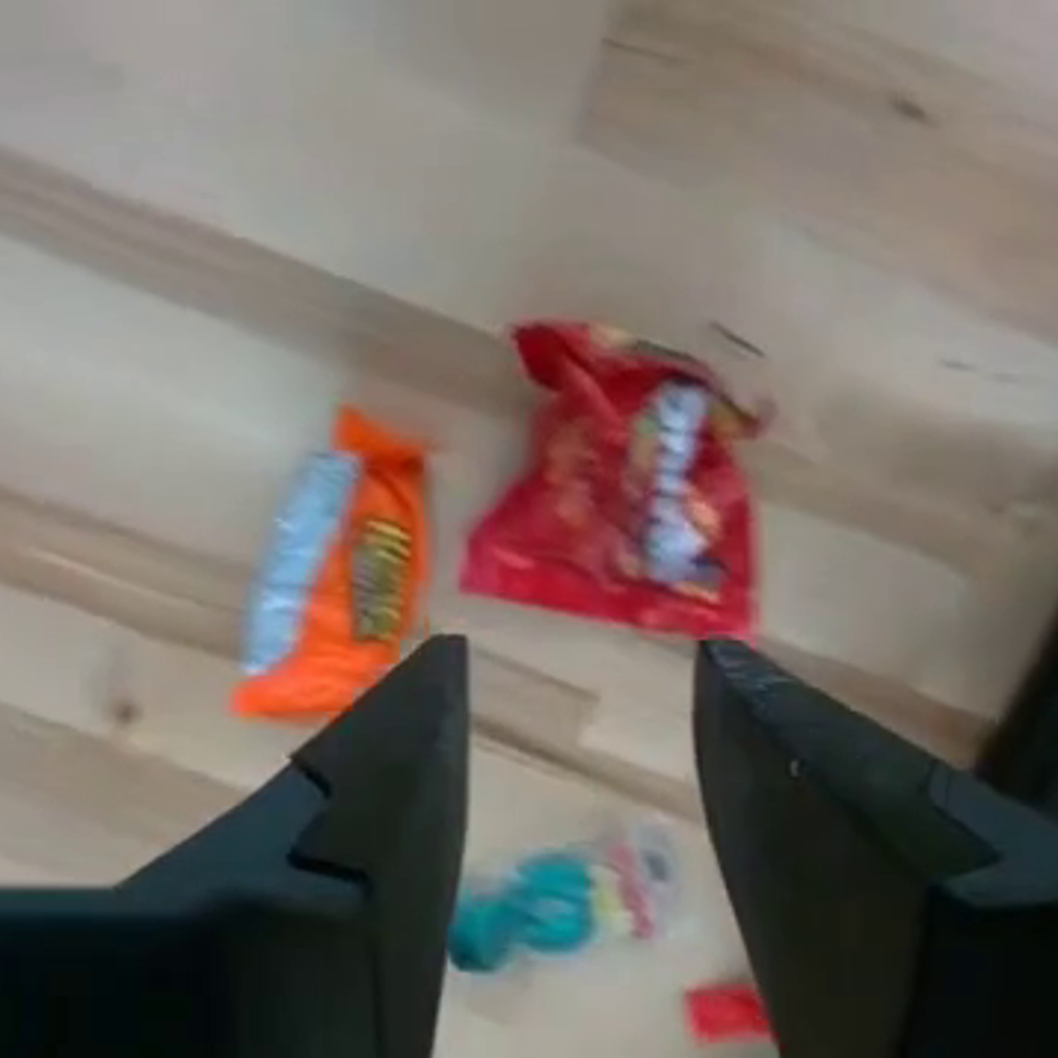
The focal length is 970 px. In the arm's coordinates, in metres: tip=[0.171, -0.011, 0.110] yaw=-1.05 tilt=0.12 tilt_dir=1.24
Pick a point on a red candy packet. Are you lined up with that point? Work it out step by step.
Red candy packet: at (614, 537)
Spot straight below the gripper: (603, 486)
Offset right in the picture: about 0.003 m
Offset up in the picture: about -0.012 m
Picture right, in the arm's axes = (cos(yaw), sin(yaw)) = (cos(-1.05), sin(-1.05)) = (0.498, -0.867)
Picture up, in the arm's axes = (-sin(yaw), cos(yaw)) = (0.867, 0.498)
Move = offset right * picture right + offset up * picture up = 0.003 * (0.498, -0.867) + (-0.012) * (0.867, 0.498) = (-0.009, -0.009) m
New position = tip + move = (0.171, -0.011) + (-0.009, -0.009) = (0.162, -0.020) m
Distance to move = sqrt((-0.009)^2 + (-0.009)^2) = 0.013 m
Lined up (within 0.02 m)? 0.013 < 0.02, so yes
